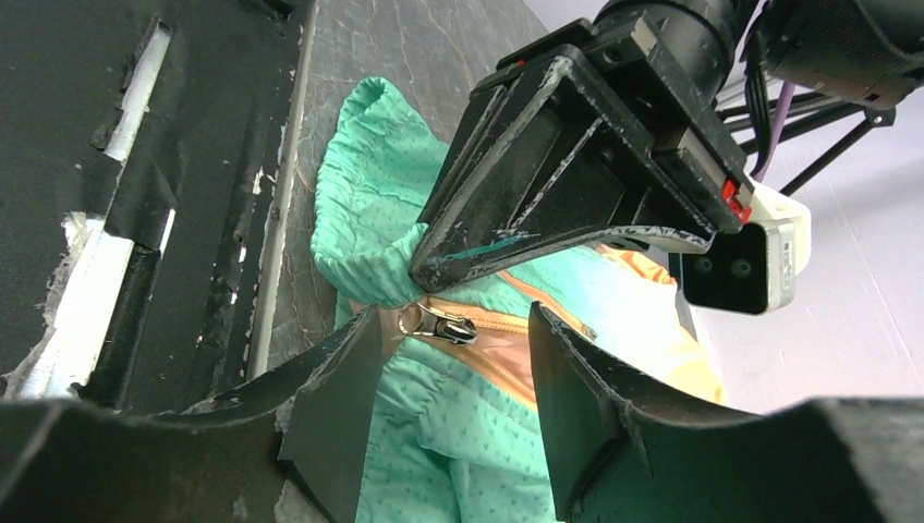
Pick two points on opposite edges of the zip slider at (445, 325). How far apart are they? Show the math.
True span ≈ 2.7 cm
Opposite edges: (398, 316), (476, 331)
Span in pixels = √((476 - 398)² + (331 - 316)²) = 79 px
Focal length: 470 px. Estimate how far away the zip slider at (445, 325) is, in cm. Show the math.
Distance from the camera = focal length · true span / span in pixels = 470 · 2.7 / 79 = 16.1 cm
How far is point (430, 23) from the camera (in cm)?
39.7
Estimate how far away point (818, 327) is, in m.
0.672
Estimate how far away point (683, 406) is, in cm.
7.2
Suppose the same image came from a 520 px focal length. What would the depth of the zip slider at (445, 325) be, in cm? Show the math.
Distance from the camera = focal length · true span / span in pixels = 520 · 2.7 / 79 = 17.8 cm
